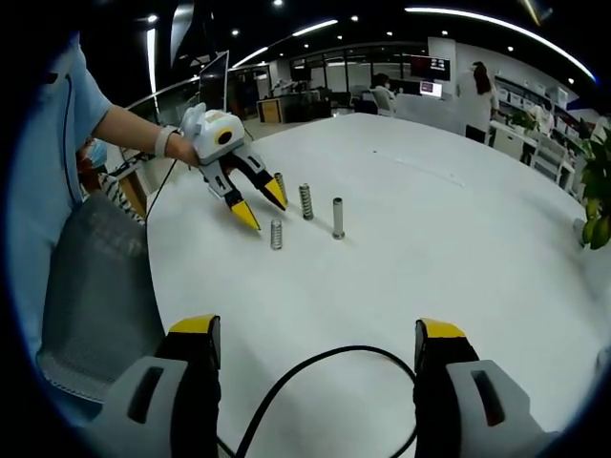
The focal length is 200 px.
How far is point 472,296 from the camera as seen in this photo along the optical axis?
0.175 m

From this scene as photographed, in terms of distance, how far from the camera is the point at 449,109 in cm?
79.7

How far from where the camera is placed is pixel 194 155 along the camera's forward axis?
0.261 meters

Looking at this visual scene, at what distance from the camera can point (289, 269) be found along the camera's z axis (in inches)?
9.49

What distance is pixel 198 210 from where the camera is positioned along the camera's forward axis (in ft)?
1.235

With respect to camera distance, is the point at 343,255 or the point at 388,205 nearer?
the point at 343,255

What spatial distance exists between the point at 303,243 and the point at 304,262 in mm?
33

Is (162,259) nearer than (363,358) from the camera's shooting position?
No

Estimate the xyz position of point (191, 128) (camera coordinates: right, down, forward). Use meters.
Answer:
(-0.162, -0.139, 0.206)

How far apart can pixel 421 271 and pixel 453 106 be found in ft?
3.859

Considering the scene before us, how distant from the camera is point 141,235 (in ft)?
1.115

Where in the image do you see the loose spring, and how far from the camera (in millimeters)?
[276, 235], 287 millimeters

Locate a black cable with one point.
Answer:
(311, 361)

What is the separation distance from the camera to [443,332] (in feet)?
0.248

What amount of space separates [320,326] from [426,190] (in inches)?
12.60

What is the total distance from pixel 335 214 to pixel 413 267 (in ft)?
0.385

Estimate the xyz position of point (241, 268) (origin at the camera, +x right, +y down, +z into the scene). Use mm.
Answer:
(-95, 46, 249)

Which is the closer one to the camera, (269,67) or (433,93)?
(433,93)

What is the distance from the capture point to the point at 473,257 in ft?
0.706
